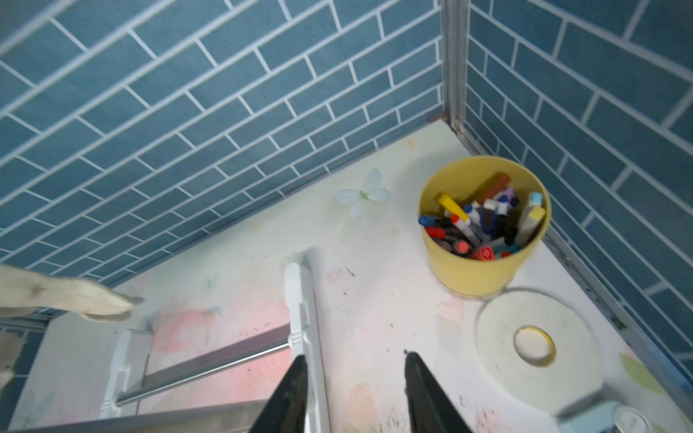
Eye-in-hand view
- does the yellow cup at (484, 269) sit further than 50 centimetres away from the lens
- no
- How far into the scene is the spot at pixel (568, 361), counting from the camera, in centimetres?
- around 27.7 centimetres
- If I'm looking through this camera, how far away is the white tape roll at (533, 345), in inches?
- around 11.7 inches
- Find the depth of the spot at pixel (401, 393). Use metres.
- around 0.319 metres
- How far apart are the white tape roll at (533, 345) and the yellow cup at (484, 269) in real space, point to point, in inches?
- around 6.1 inches
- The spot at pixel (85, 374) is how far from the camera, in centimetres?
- around 53.5 centimetres
